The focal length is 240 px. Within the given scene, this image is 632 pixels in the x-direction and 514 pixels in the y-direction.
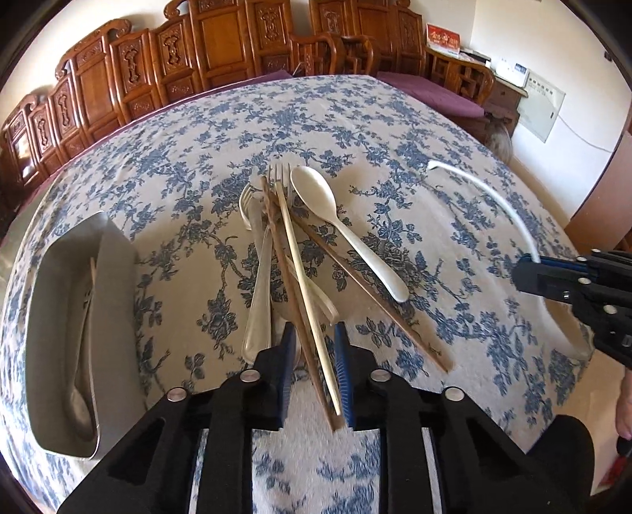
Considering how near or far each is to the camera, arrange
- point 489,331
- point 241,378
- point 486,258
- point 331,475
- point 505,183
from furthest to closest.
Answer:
1. point 505,183
2. point 486,258
3. point 489,331
4. point 331,475
5. point 241,378

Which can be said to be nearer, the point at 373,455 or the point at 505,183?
the point at 373,455

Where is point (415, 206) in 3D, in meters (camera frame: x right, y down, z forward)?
(0.101, -0.063, 0.225)

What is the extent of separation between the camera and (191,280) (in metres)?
0.18

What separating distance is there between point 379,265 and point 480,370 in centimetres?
11.5

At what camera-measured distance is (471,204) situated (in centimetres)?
23.1

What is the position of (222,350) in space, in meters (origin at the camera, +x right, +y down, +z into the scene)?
(-0.064, 0.056, 0.152)

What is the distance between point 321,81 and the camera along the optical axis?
47.7 cm

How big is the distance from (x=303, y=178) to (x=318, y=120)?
0.18m

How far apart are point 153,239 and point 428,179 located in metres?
0.31

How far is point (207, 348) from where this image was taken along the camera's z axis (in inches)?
5.99

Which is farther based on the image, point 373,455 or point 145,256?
point 145,256

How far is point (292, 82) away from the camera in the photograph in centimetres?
47.1

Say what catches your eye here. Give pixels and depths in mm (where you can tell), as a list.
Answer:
- tray (115,301): 138 mm
- chairs (237,51)
- white spoon (348,233): 196 mm

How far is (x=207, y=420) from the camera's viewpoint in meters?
0.06

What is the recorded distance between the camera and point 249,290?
6.95 inches

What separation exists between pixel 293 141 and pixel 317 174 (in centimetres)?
11.0

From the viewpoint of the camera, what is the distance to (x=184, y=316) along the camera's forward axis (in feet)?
0.54
